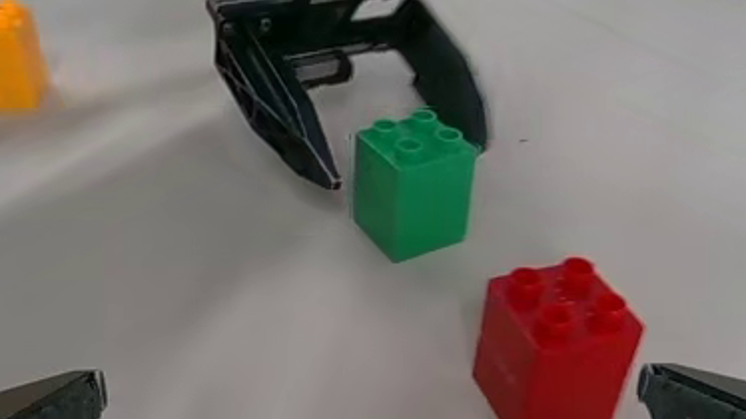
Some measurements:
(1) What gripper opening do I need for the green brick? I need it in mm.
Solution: Just about 41 mm.
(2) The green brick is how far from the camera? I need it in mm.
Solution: It's roughly 260 mm from the lens.
